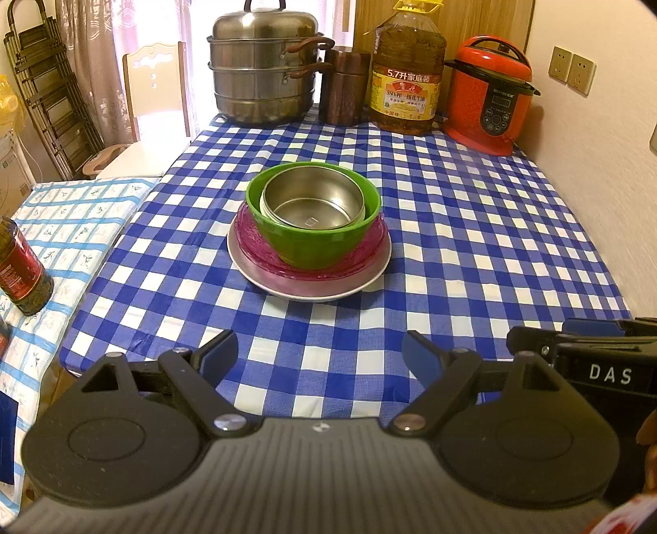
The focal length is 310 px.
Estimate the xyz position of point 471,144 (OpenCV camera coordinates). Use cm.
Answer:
(37.7, -29.0, 66.1)

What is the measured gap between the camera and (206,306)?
1.110 ft

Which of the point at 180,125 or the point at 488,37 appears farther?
the point at 180,125

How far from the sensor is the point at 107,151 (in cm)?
169.3

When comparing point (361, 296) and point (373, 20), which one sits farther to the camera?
point (373, 20)

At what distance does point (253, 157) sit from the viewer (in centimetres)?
57.9

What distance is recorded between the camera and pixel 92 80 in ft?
4.532

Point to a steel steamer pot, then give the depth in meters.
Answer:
(263, 65), 0.560 meters

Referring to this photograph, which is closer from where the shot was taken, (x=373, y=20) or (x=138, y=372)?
(x=138, y=372)

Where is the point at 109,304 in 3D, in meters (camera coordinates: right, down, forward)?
(-0.271, 0.057, 0.322)

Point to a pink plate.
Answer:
(255,242)

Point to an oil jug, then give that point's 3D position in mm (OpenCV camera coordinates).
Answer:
[407, 73], at (190, -412, 567)

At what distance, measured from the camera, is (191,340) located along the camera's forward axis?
0.305 meters

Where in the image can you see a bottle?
(21,270)

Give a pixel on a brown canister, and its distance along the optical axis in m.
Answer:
[343, 88], 0.656 m

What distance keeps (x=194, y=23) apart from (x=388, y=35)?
136.4 centimetres

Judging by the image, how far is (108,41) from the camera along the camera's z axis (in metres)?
1.185

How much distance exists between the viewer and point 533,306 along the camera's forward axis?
1.146ft

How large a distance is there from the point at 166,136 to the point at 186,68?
40.5 cm

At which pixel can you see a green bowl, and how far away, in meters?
[320, 244], 0.300 meters

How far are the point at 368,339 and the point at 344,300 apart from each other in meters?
0.058

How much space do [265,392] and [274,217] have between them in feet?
0.578

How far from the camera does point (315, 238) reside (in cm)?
29.5
